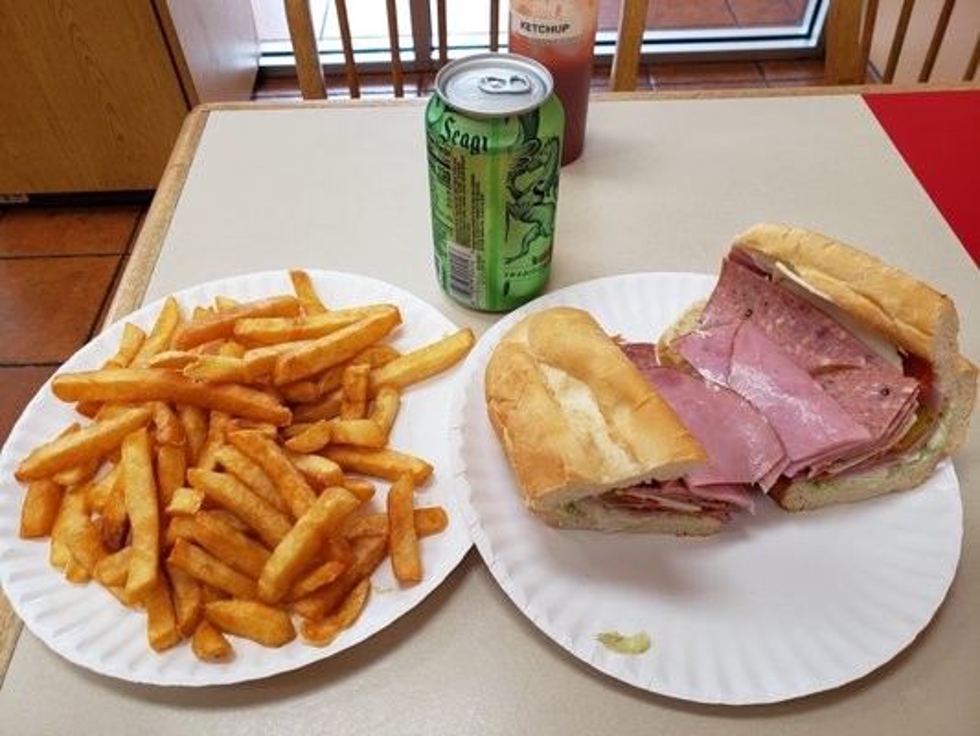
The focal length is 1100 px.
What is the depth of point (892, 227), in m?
0.65
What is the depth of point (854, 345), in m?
0.52
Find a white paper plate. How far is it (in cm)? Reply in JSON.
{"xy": [723, 580], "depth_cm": 48.0}
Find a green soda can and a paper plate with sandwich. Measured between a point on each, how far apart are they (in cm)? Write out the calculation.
Green soda can: pixel (493, 179), depth ≈ 51.1 cm
Paper plate with sandwich: pixel (723, 468), depth ≈ 48.8 cm
Difference across the image ≈ 16.7 cm
Depth difference = 51.1 − 48.8 = 2.3 cm
Straight-line distance = √(difference across the image² + depth difference²) = √(16.7² + 2.3²) = 16.9 cm
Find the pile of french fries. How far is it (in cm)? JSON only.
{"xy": [238, 470], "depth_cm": 48.4}
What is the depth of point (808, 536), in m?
0.49
